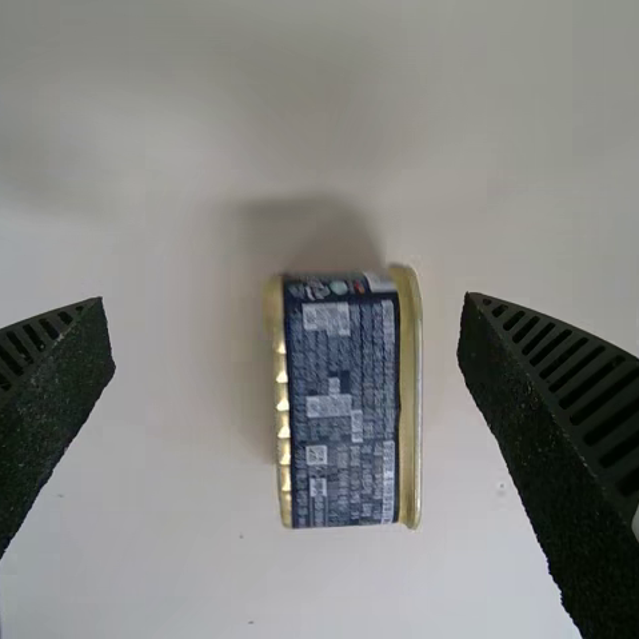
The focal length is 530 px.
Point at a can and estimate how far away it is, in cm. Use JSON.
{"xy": [347, 331], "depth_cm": 18.8}
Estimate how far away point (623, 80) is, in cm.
22.7
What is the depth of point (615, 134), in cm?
23.1
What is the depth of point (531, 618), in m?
0.287
